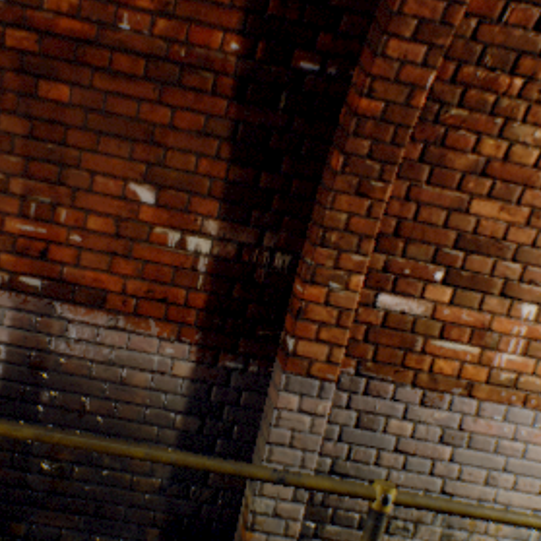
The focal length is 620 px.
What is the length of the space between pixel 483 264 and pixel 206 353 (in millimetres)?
1474

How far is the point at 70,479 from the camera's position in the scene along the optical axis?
309 cm

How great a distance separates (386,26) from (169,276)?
4.79 ft

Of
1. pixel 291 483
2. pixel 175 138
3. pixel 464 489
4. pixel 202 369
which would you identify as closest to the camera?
pixel 291 483

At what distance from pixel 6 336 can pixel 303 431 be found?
1.55 meters

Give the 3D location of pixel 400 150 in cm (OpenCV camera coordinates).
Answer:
(55, -51, 283)

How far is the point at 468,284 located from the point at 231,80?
1.56m

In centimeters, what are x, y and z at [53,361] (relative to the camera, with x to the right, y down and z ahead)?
(-111, 47, 302)

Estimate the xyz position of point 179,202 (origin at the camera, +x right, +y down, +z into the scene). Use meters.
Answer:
(-0.46, -0.32, 3.00)

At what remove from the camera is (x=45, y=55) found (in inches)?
107

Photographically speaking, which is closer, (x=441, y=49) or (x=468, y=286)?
(x=441, y=49)

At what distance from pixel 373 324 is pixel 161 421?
3.94 feet

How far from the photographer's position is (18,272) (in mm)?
2940

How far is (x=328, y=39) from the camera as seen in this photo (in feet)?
9.15

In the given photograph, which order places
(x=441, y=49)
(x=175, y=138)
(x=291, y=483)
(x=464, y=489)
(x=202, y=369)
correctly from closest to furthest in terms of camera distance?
(x=291, y=483) → (x=441, y=49) → (x=175, y=138) → (x=202, y=369) → (x=464, y=489)

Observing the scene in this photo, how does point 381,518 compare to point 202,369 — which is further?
point 202,369

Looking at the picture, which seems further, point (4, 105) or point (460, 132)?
point (460, 132)

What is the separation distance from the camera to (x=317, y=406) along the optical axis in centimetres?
304

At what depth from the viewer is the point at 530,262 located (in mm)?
3318

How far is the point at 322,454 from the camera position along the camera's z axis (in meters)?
3.31

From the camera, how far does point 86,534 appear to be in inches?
123

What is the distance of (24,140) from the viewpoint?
2.84m

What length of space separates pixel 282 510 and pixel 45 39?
8.15 feet
